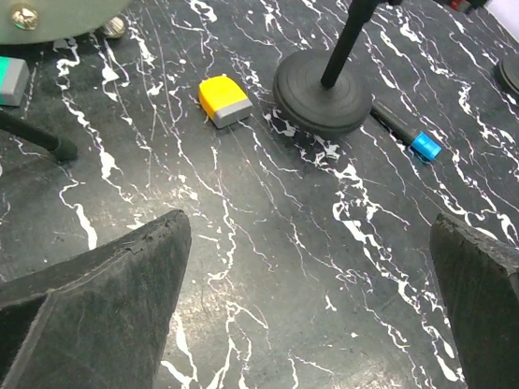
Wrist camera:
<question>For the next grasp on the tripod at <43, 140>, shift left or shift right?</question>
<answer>left</answer>
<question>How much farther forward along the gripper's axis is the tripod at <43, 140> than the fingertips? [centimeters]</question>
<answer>14.5 centimeters</answer>
